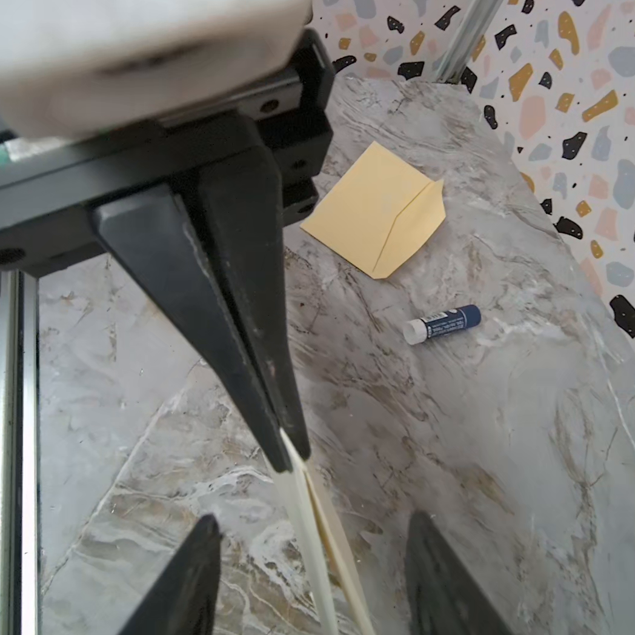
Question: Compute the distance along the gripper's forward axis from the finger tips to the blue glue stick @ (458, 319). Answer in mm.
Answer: The blue glue stick @ (458, 319) is 351 mm ahead.

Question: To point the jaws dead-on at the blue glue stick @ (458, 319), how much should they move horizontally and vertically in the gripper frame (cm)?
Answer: The in-plane displacement from the gripper axis to the blue glue stick @ (458, 319) amounts to 17.2 cm to the right and 14.3 cm down.

